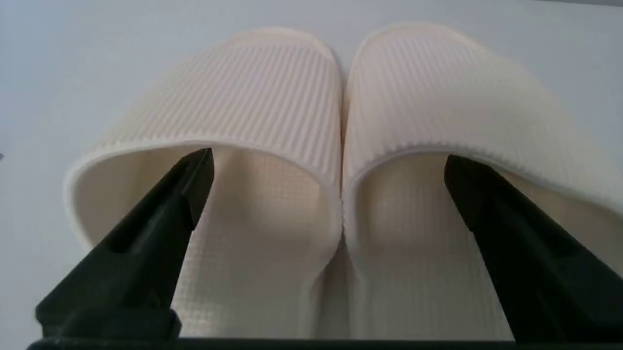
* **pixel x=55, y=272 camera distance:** 5.7 in
